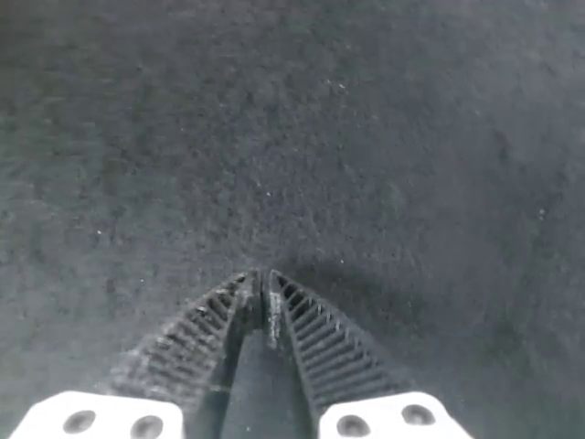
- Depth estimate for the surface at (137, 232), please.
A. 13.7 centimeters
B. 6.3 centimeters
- A. 13.7 centimeters
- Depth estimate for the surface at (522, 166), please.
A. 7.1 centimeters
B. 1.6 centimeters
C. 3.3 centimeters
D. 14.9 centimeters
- D. 14.9 centimeters
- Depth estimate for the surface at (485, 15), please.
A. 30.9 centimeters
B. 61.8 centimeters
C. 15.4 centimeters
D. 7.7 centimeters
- C. 15.4 centimeters
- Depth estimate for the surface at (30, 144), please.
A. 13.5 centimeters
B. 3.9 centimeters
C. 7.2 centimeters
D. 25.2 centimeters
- A. 13.5 centimeters
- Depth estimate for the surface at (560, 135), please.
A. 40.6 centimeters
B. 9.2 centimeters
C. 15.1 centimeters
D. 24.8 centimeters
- C. 15.1 centimeters
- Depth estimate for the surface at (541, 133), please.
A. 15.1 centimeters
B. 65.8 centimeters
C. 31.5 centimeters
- A. 15.1 centimeters
